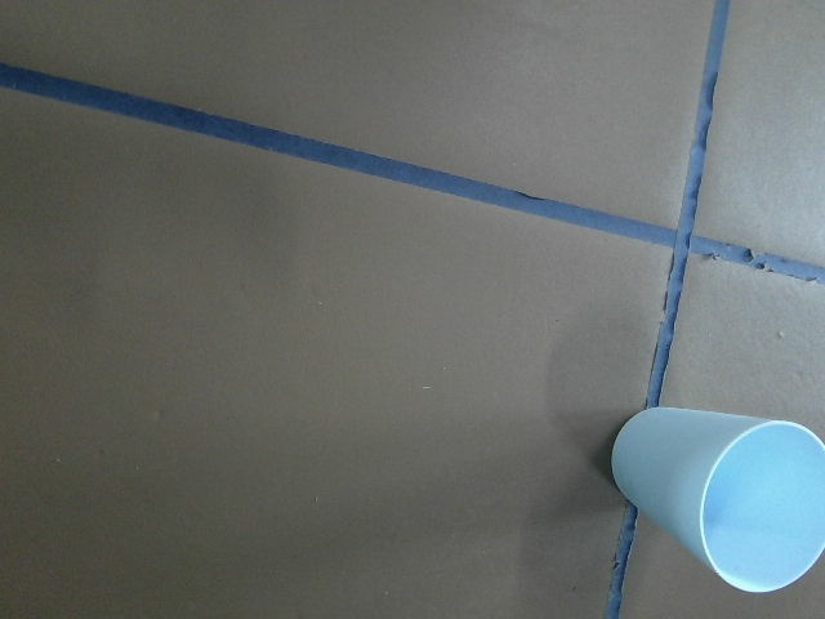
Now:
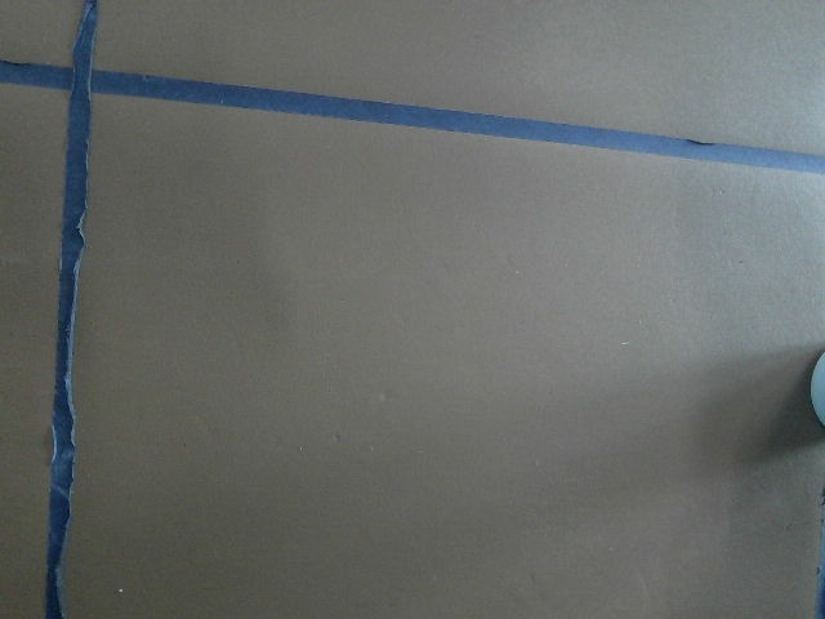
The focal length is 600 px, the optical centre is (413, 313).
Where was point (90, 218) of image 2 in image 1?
out of view
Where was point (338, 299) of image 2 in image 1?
[118, 309]
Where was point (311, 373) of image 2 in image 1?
[78, 382]
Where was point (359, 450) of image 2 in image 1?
[122, 467]
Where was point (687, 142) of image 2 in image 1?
[516, 194]
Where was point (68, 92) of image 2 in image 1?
out of view
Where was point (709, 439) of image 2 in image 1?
[503, 492]
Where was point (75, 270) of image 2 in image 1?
out of view
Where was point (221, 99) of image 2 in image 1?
[12, 85]
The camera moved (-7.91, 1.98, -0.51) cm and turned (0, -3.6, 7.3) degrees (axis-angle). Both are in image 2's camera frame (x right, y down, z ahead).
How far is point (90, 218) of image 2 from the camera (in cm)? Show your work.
Match in image 1: out of view, so can't triangulate
Depth by eye ≈ 26.0 cm
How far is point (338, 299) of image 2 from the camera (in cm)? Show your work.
Match in image 1: (118, 309)
Lens distortion: small
Without the rotation = (118, 309) rotated by (0, 3.6, -7.3) degrees = (165, 343)
Disparity in x = 165 - 338 = -173 px
Pixels from centre = 165 - 413 = -248 px
Depth = (focal length × move right - pixels from centre × move ahead) / disparity = (600 × (-7.91) - (-248) × (-0.51)) / (-173) = (-4746 - 126.48) / (-173) = -4872.48 / (-173) = 28.2 cm
